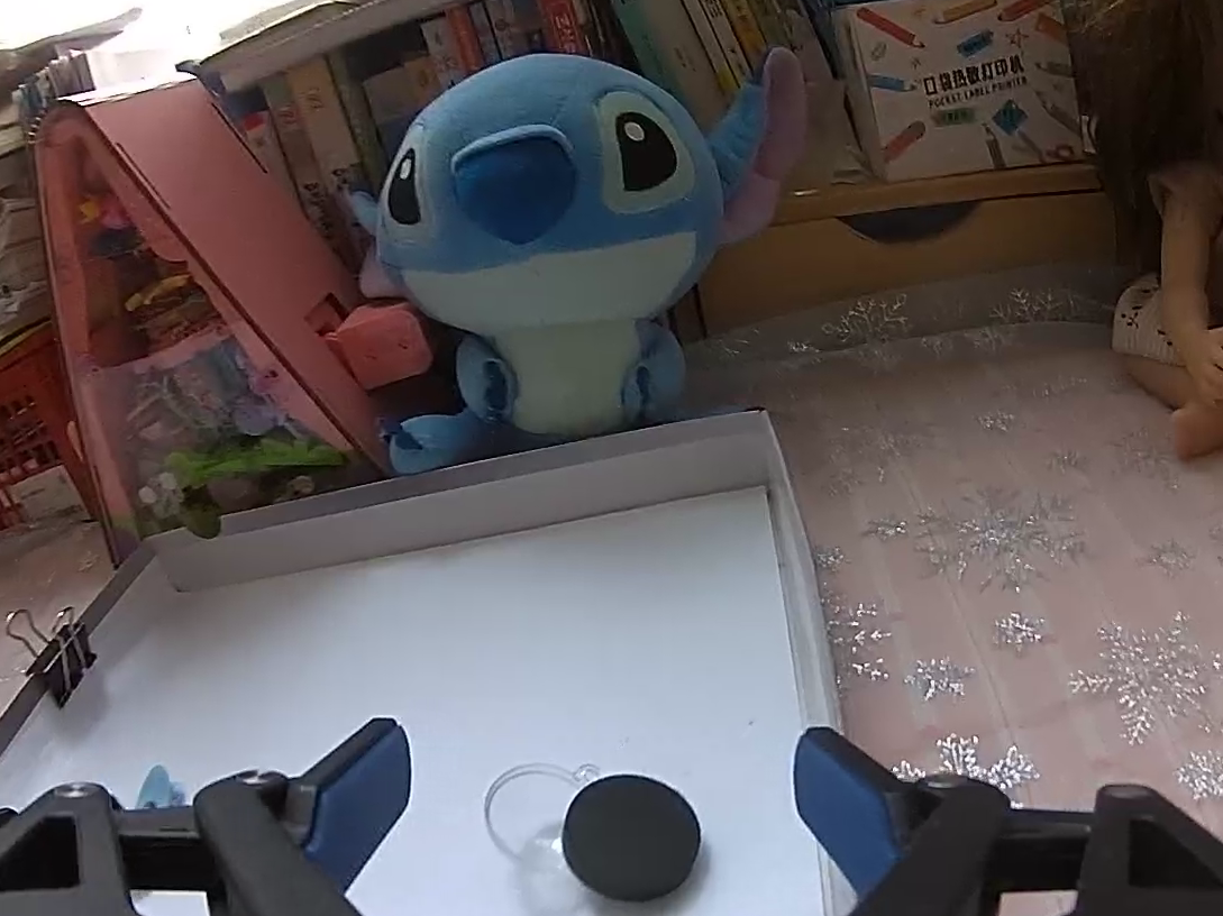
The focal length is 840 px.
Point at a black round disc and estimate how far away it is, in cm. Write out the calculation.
Pixel: (629, 830)
Edges: (563, 838), (700, 838)
Apparent size = 700 - 563 = 137 px
Real size ~ 3.3 cm
Distance from the camera = focal length * real size / apparent size = 840 * 3.3 / 137 = 20.2 cm
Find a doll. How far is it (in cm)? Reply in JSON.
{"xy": [1196, 9], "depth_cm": 22.4}
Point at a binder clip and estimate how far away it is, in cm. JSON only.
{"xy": [61, 662], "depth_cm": 29.8}
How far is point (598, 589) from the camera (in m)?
0.299
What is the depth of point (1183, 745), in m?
0.179
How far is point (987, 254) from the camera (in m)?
0.384
